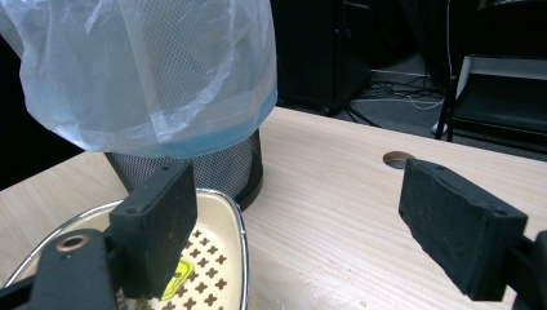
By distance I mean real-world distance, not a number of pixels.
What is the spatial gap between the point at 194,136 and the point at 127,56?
0.086 meters

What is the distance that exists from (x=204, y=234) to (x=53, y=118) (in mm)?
175

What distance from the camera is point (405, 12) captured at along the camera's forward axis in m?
1.960

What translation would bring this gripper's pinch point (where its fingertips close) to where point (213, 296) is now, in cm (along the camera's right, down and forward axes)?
(-4.5, 7.7, 5.6)

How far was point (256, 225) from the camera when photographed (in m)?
0.352

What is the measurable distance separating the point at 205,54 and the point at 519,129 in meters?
1.070

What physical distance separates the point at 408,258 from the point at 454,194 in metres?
0.253

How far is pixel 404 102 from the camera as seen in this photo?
2.104 m

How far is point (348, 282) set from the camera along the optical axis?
0.274 m

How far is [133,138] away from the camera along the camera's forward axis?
247mm

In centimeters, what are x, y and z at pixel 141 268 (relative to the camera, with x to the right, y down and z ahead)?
(-3.2, 2.7, 6.7)

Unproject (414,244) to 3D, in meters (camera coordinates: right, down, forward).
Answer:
(0.154, 0.096, 0.301)

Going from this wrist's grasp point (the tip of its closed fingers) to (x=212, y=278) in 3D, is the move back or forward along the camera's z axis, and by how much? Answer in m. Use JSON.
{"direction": "forward", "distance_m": 0.067}

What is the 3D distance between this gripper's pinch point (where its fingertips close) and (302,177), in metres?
0.312

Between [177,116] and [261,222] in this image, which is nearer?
[177,116]

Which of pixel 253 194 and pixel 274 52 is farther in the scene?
pixel 253 194

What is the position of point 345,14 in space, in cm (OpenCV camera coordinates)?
(42.5, -82.3, 162.8)

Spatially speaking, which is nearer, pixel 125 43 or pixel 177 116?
pixel 125 43

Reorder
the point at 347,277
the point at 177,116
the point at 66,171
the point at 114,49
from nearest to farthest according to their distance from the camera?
1. the point at 114,49
2. the point at 177,116
3. the point at 347,277
4. the point at 66,171

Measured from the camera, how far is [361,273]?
0.922 ft

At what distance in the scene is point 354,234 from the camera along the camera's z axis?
322mm

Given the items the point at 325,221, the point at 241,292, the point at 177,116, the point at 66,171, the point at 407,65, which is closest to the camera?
the point at 241,292

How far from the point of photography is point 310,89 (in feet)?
6.383

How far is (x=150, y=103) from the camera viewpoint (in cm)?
24.4

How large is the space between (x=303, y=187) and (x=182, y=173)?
0.325 meters

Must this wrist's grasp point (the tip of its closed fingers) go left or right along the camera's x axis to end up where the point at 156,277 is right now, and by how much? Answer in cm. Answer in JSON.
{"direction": "left", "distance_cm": 3.8}
